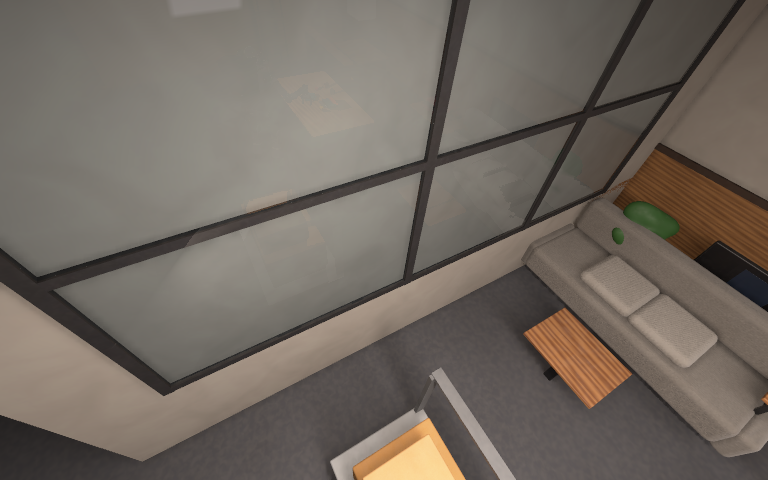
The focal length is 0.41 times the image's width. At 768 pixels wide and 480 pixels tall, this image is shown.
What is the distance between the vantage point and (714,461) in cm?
263.5

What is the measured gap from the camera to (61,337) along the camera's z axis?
1.34m

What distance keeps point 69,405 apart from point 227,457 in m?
1.21

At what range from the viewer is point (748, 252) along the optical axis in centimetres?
301.2

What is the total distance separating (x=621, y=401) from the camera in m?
2.90

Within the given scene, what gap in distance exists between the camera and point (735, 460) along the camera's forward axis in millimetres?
2648

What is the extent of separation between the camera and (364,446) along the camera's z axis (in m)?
2.34

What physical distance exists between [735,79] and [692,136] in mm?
506

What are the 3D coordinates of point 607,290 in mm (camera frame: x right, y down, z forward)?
(1984, 448, 2962)

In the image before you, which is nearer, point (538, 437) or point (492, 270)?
point (538, 437)

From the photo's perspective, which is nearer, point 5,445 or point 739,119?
point 5,445

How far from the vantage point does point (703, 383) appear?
2553 mm

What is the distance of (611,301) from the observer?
2.93 meters

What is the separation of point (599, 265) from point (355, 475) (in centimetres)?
274.9

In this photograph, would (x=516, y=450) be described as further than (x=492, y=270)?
No

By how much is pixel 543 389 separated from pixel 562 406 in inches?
7.18

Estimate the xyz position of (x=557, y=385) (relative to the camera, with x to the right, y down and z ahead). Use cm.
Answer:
(153.6, 128.8, 295.4)

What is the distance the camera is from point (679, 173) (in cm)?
326.0

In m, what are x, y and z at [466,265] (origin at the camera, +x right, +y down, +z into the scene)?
(0.735, 0.227, 2.972)

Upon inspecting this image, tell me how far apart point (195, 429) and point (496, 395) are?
2.40 m

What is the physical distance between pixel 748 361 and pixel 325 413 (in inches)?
133.22
